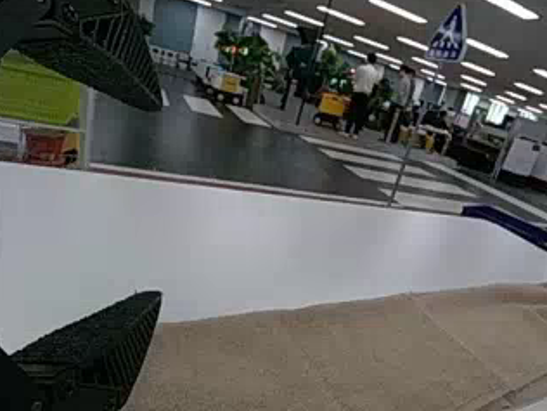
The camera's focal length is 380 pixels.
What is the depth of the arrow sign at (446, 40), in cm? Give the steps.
Physical size ≈ 39.1 cm
Edge pixels: (446, 18), (446, 61)
Size in pixels = 61 - 18 = 43 px
Distance from the camera = focal length × physical size / size in pixels = 380 × 39.1 / 43 = 345.5 cm
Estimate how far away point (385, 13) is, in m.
6.295
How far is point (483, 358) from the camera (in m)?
0.415
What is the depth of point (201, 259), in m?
0.472
